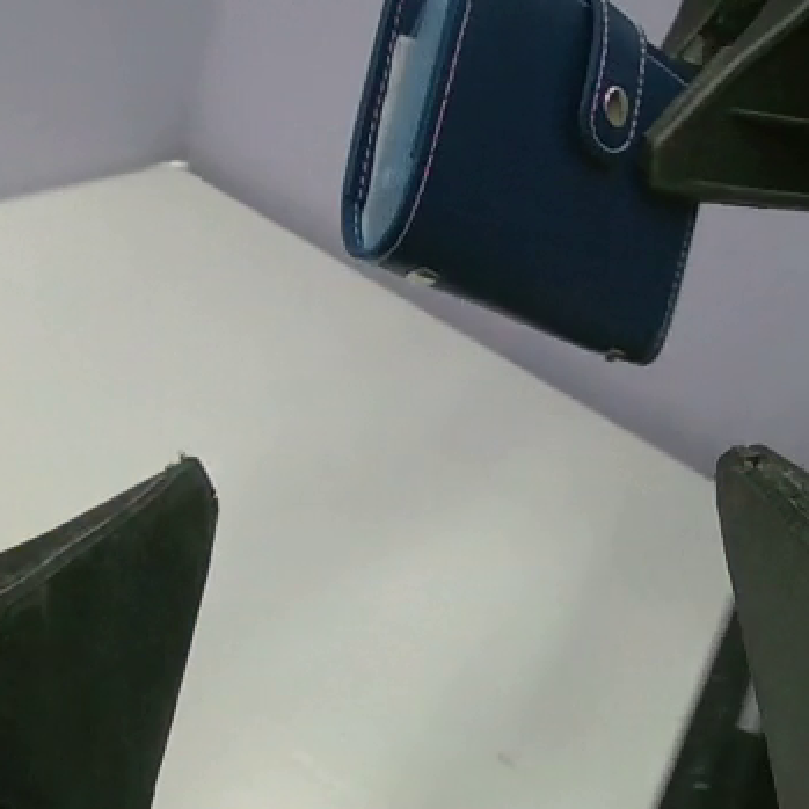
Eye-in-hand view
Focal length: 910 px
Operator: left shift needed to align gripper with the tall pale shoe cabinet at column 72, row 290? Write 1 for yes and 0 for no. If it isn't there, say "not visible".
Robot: not visible
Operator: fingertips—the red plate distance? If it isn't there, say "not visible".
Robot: not visible
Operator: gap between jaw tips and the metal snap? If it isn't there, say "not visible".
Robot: The metal snap is 0.114 m away.
